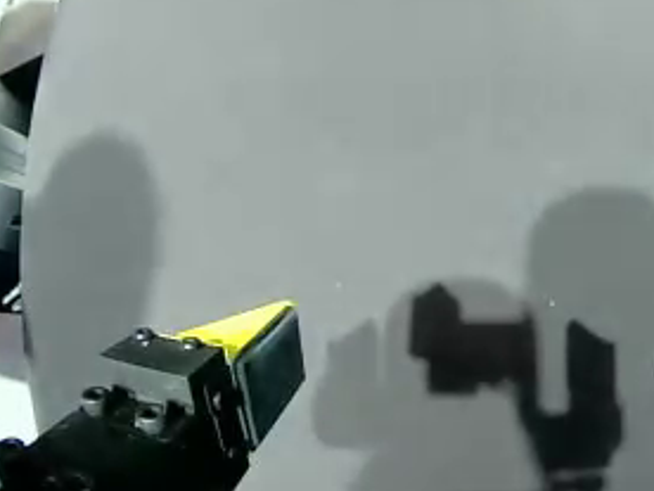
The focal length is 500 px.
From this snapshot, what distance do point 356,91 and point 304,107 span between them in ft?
0.10

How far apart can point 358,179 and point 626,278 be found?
5.29 inches

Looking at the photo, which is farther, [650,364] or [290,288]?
[290,288]

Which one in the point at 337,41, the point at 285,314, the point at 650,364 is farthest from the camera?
the point at 337,41

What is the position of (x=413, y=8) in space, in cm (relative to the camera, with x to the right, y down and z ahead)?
(4.3, -12.6, 24.5)

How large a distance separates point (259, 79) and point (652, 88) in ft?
0.69

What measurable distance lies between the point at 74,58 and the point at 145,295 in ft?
0.64

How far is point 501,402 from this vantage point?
0.21m

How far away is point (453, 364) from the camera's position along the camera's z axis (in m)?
0.22

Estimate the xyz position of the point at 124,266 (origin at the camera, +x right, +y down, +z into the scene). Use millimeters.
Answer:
(-125, 18, 291)

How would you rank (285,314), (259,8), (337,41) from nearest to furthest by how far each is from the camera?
(285,314) → (337,41) → (259,8)

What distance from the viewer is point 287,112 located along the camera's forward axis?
0.26 metres

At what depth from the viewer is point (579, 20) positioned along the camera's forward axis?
211 mm

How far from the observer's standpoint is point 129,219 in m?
0.29

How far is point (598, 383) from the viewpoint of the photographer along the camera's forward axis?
0.19 meters

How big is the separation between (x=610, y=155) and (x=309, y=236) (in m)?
0.15

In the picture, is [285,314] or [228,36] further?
[228,36]

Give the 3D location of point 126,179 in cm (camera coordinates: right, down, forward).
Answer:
(-12.8, -3.4, 29.9)

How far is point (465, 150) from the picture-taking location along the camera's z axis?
0.742 feet

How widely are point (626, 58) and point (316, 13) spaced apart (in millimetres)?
174

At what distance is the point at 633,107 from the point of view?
19.8 centimetres

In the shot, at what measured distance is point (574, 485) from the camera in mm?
192

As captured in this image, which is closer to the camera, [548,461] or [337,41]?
[548,461]
